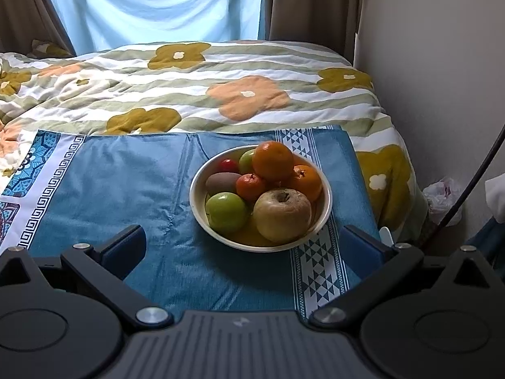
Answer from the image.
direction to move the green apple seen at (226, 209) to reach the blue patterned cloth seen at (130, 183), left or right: left
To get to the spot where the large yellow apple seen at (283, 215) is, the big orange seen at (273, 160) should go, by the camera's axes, 0.8cm right, 6.5cm down and 4.6cm back.
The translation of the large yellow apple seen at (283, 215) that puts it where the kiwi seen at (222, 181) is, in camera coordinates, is 7.6cm left, 3.4cm up and 7.6cm forward.
